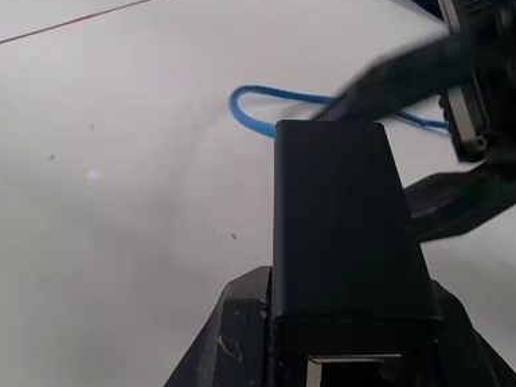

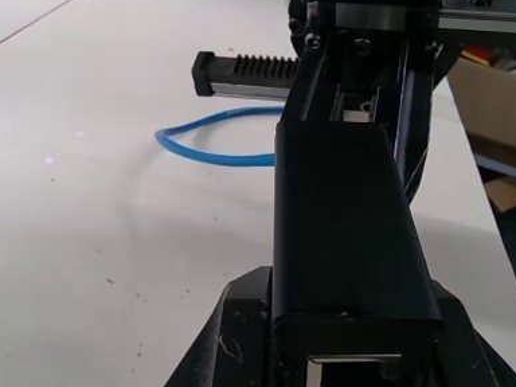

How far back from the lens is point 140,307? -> I'd estimate 234 mm.
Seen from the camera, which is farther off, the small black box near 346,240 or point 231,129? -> The farther one is point 231,129.
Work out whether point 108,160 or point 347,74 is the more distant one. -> Point 108,160 is deeper.
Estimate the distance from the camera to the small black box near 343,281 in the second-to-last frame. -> Somewhere near 66 mm.
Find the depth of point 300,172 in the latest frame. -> Estimated at 86 mm.
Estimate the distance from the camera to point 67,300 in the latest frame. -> About 229 mm from the camera.
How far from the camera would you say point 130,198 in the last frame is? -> I'd say 295 mm.
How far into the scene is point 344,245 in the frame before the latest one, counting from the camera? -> It's 71 mm away.
